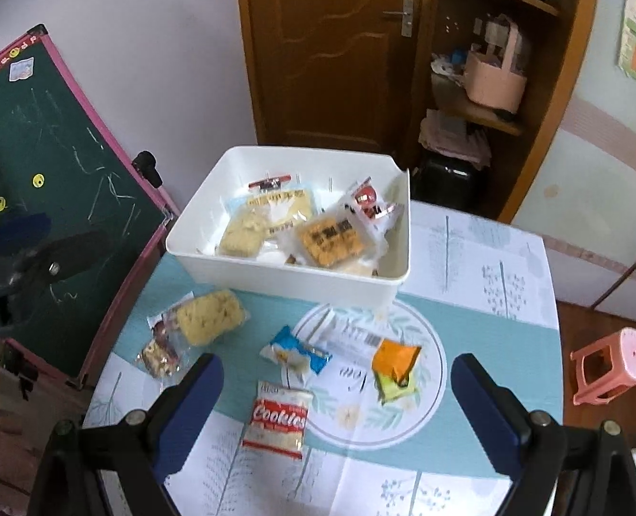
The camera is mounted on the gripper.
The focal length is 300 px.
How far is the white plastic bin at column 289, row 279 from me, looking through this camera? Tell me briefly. It's roughly 13.5 in from the lens.
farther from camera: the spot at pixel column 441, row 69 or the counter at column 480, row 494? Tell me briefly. The spot at pixel column 441, row 69 is more distant.
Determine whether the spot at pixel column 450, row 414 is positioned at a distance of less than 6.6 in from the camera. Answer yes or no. no
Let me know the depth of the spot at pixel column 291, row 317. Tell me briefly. The depth is 14.9 in.
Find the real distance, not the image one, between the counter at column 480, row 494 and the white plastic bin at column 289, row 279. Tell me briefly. It comes to 13.9 in.
